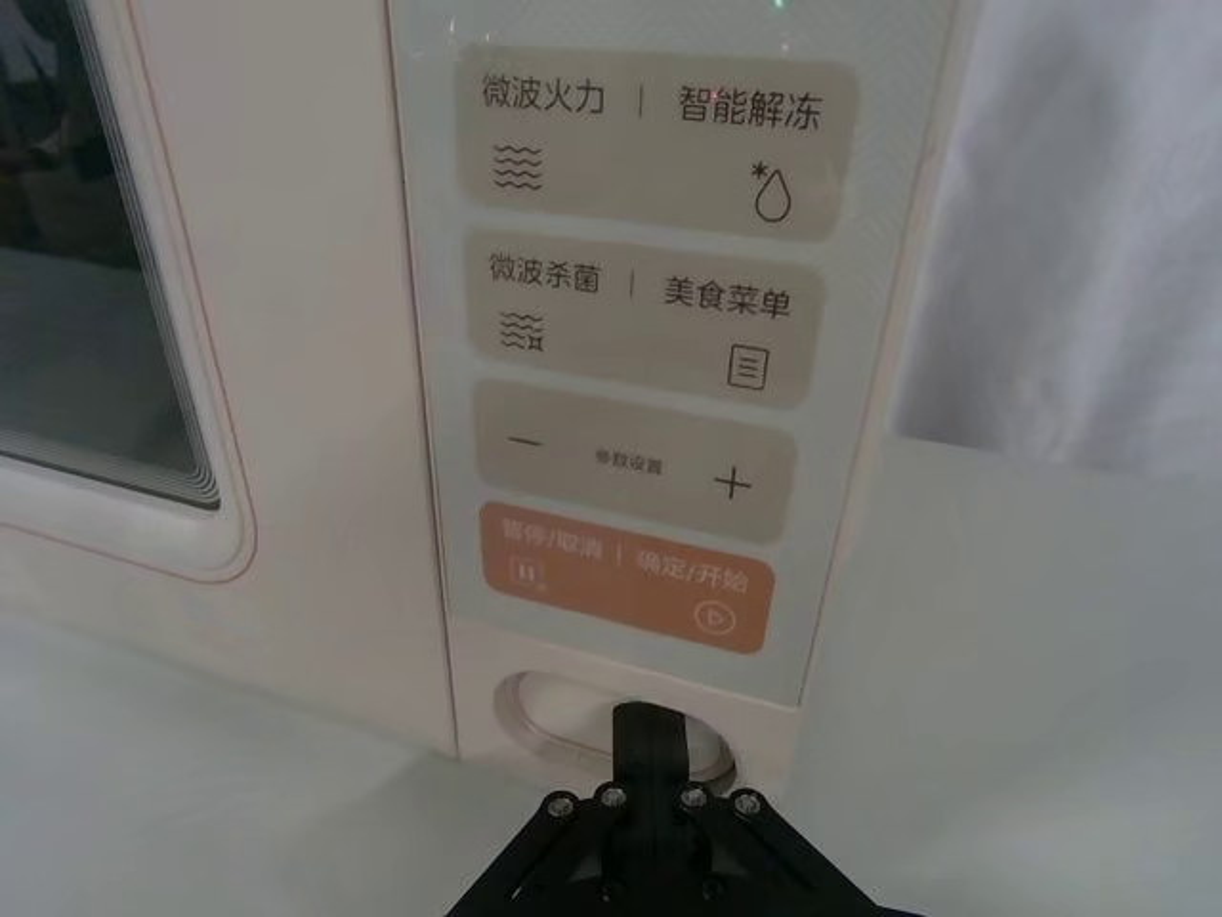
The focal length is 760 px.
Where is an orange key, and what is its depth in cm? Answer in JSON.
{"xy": [621, 579], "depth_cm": 14.8}
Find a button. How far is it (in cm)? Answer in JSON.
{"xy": [575, 713], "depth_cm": 17.3}
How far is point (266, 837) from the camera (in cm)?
19.0
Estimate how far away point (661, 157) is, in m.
0.107
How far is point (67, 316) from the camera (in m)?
0.173
